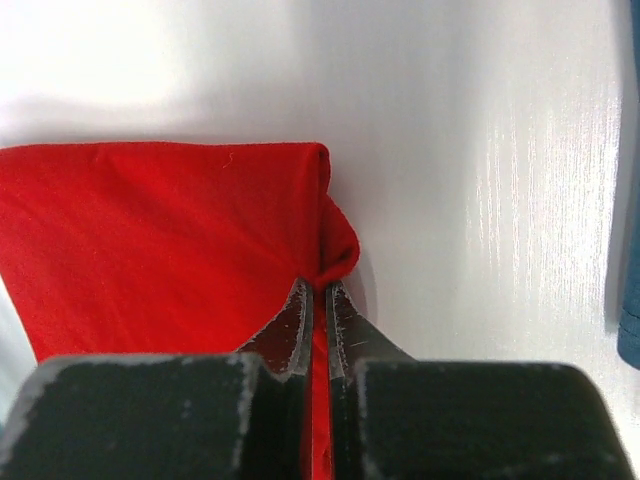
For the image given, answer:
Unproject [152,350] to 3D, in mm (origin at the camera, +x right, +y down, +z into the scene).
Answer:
(-95, 61, 219)

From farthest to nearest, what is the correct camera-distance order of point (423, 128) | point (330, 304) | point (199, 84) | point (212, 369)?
point (199, 84) > point (423, 128) > point (330, 304) > point (212, 369)

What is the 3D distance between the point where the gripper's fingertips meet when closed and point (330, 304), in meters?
0.034

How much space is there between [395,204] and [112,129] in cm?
15.4

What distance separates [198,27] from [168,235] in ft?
0.301

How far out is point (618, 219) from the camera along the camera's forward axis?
12.5 cm

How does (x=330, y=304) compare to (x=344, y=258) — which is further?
(x=344, y=258)

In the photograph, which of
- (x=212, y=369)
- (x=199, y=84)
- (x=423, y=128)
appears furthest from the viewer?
(x=199, y=84)

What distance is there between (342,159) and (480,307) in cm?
8.0

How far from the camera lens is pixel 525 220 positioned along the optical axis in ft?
0.449

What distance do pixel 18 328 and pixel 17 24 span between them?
0.239m

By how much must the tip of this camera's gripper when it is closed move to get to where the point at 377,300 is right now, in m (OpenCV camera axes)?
(0.025, 0.009, 0.023)

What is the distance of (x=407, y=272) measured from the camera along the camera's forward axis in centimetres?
16.2

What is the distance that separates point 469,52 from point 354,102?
0.043m

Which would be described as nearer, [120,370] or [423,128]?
[120,370]

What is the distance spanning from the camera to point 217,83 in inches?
6.72

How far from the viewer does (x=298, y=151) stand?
15.2cm

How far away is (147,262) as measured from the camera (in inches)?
7.83

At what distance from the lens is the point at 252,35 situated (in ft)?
0.514

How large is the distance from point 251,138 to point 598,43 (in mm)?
126

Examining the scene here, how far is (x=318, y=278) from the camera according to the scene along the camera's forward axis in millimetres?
145

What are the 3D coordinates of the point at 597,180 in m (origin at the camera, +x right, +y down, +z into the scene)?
(0.087, -0.019, 0.124)

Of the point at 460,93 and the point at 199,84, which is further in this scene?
the point at 199,84

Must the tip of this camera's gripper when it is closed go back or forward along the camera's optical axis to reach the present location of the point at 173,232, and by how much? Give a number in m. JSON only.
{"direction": "forward", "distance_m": 0.034}

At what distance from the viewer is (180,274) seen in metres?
0.192

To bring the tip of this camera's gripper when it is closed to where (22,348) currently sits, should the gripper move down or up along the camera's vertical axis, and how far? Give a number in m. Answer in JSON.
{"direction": "down", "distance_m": 0.076}

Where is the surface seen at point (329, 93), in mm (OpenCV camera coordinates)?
(3, -57, 152)
